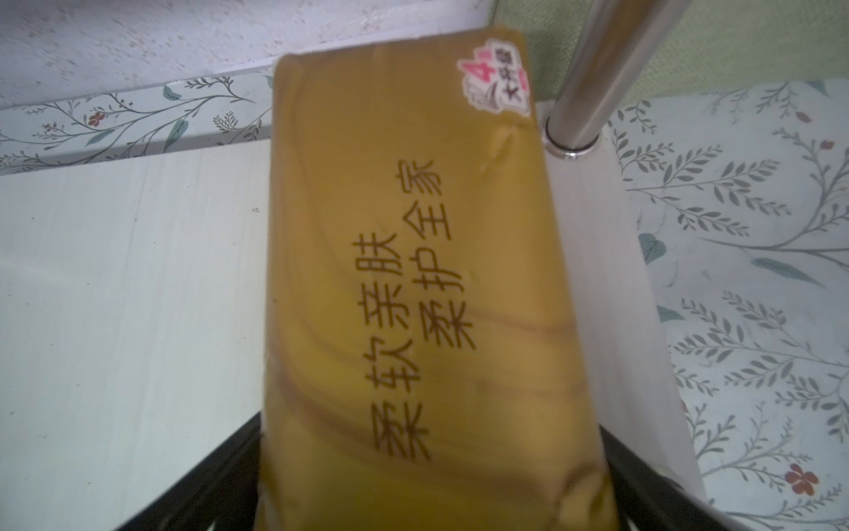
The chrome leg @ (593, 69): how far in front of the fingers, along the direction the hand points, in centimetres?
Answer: Along where the gripper points, the separation between its tips and the chrome leg @ (593, 69) is 7.3 centimetres.
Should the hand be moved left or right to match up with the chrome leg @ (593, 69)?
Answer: Aligning the TCP with the chrome leg @ (593, 69) requires a shift to the right.
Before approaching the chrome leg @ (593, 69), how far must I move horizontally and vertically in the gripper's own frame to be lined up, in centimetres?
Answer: The sideways and vertical offset from the gripper's axis to the chrome leg @ (593, 69) is 6.6 centimetres right and 9.8 centimetres up.
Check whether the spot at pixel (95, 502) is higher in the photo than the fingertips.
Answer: No.
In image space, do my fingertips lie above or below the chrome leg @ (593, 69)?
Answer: The fingertips appear below the chrome leg @ (593, 69) in the image.
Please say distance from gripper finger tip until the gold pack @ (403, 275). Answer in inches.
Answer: Distance from the claw tips to the gold pack @ (403, 275) is estimated at 2.3 inches.
